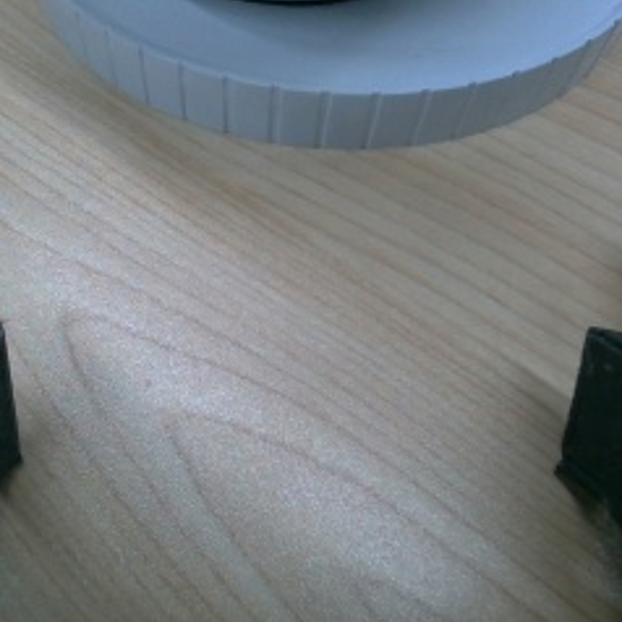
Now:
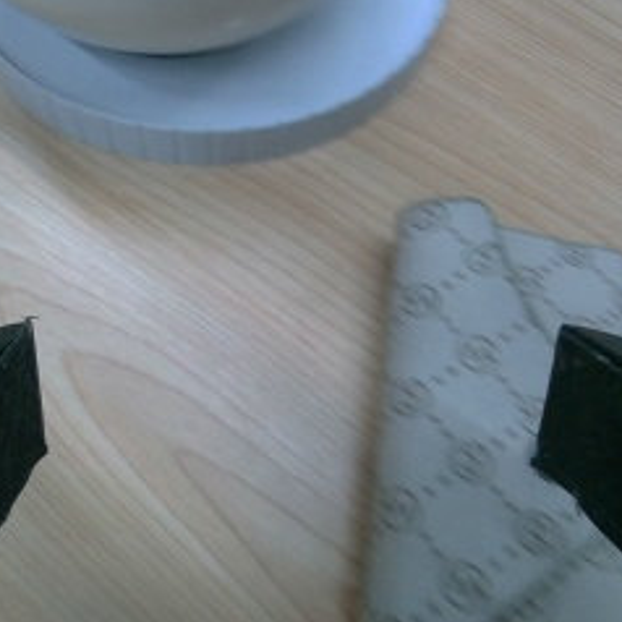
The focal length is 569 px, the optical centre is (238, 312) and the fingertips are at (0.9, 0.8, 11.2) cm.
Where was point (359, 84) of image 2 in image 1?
[573, 34]
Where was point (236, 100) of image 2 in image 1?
[405, 55]
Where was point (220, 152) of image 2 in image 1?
[380, 127]
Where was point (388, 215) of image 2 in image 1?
out of view
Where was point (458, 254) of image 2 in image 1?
out of view
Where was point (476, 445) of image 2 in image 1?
out of view
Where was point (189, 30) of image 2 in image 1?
out of view
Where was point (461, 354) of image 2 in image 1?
out of view
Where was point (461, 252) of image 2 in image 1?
out of view
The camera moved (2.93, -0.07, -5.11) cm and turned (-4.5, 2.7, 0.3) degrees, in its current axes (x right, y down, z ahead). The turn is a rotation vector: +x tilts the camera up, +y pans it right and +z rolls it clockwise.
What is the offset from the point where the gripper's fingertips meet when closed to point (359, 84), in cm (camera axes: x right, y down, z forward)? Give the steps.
In image 1: (573, 34)
Lens distortion: small
With the camera's turn undone = (573, 34) rotated by (4.5, -2.7, -0.3) degrees = (549, -17)
Parallax in x = 549 - 359 = 190 px
Pixels from centre = 549 - 238 = 311 px
Depth = (focal length × move right - pixels from centre × move ahead) / parallax = (569 × 2.93 - 311 × (-5.11)) / 190 = (1667.17 - (-1589.21)) / 190 = 3256.38 / 190 = 17.1 cm
Right of the camera = (x - centre x) × depth / focal length = (359 - 238) × 17.1 / 569 = 3.6 cm
Down from the camera = (y - centre y) × depth / focal length = (84 - 312) × 17.1 / 569 = -6.9 cm
Offset = (right, down, depth) - fingertips = (3.6, -6.9, 17.1) - (0.9, 0.8, 11.2) = (2.7, -7.7, 5.9) cm
Between the fingers? no
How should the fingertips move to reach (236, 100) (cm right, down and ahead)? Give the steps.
In image 1: (405, 55)
Lens distortion: small
With the camera's turn undone = (405, 55) rotated by (4.5, -2.7, -0.3) degrees = (381, 2)
Parallax in x = 381 - 236 = 145 px
Pixels from centre = 381 - 238 = 143 px
Depth = (focal length × move right - pixels from centre × move ahead) / parallax = (569 × 2.93 - 143 × (-5.11)) / 145 = (1667.17 - (-730.73)) / 145 = 2397.9 / 145 = 16.5 cm
Right of the camera = (x - centre x) × depth / focal length = (236 - 238) × 16.5 / 569 = -0.1 cm
Down from the camera = (y - centre y) × depth / focal length = (100 - 312) × 16.5 / 569 = -6.1 cm
Offset = (right, down, depth) - fingertips = (-0.1, -6.1, 16.5) - (0.9, 0.8, 11.2) = (-1.0, -6.9, 5.3) cm
Between the fingers? no
